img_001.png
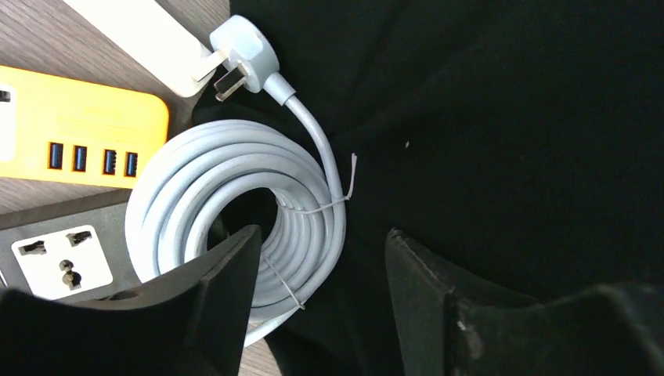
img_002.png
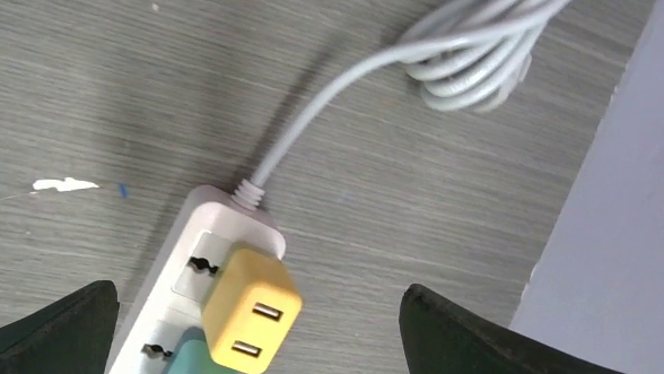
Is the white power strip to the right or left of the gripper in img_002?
left
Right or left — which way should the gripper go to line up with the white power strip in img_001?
left
